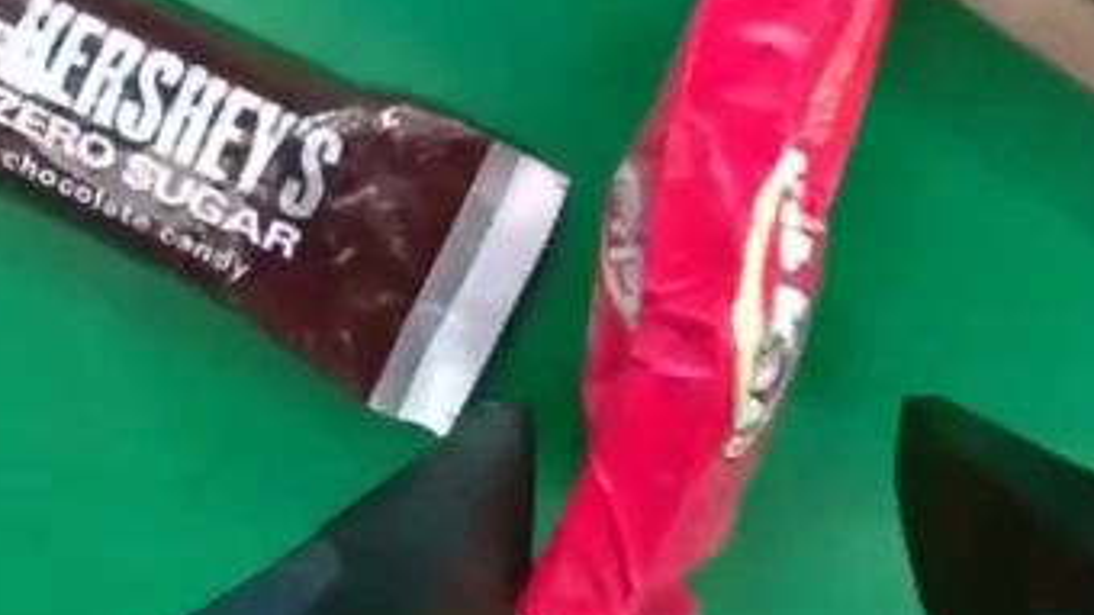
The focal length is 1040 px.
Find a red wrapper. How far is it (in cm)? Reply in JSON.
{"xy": [728, 178], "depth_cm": 8.2}
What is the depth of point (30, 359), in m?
0.117
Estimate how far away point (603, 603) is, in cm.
8.9
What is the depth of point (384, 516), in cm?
7.5
